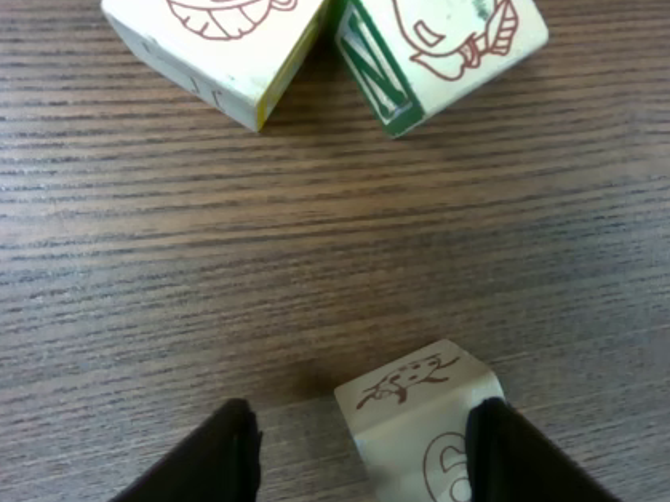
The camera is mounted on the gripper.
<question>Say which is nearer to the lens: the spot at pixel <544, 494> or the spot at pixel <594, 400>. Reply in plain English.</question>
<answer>The spot at pixel <544, 494> is closer.</answer>
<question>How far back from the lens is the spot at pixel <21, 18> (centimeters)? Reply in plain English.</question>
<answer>I'd estimate 11.2 cm.</answer>
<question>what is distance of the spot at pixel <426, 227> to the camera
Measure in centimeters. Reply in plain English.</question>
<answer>It's roughly 12.5 cm from the lens.</answer>
